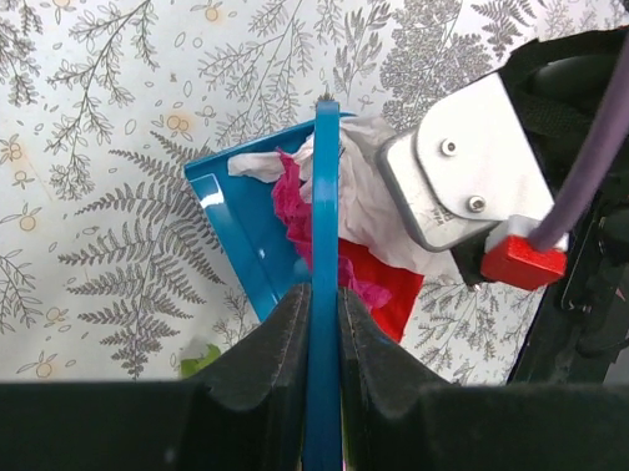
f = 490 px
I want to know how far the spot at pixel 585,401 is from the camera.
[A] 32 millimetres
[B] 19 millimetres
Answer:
A
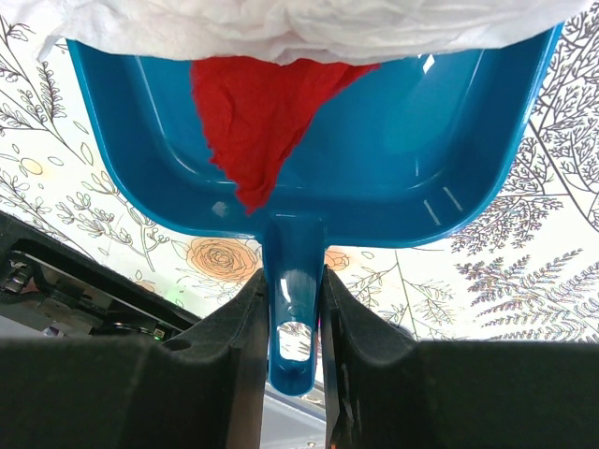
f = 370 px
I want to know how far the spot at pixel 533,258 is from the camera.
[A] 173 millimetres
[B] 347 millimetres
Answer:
A
